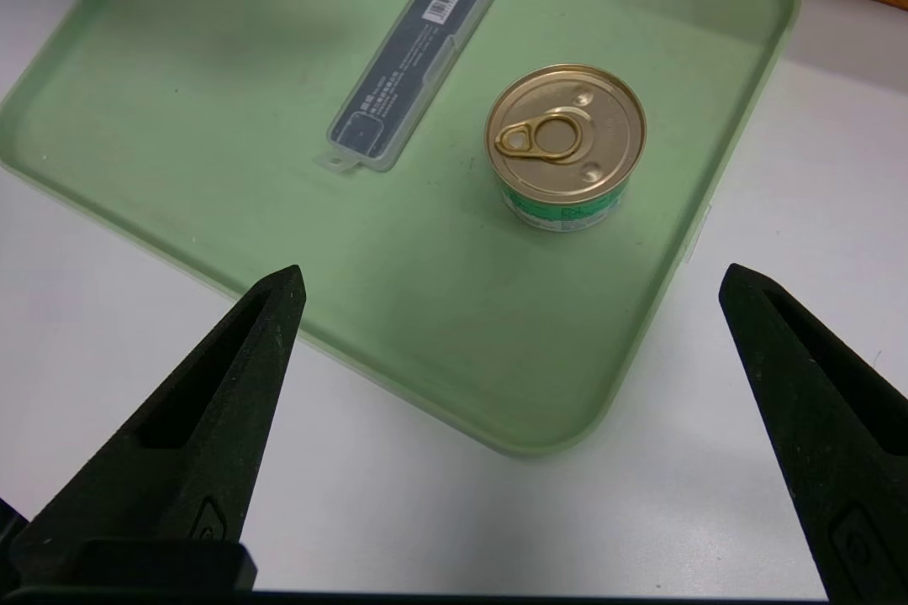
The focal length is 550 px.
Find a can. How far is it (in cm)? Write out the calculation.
Position in the image: (565, 124)
Endpoints: (525, 221), (595, 68)
Size in the image = sqrt((595 - 525)^2 + (221 - 68)^2) = 168 px
Actual size ≈ 7.0 cm
Distance from the camera = focal length * actual size / size in the image = 550 * 7.0 / 168 = 22.9 cm
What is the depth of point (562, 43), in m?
0.28
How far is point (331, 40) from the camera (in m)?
0.30
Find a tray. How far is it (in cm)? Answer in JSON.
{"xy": [173, 102], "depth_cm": 31.2}
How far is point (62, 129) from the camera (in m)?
0.32
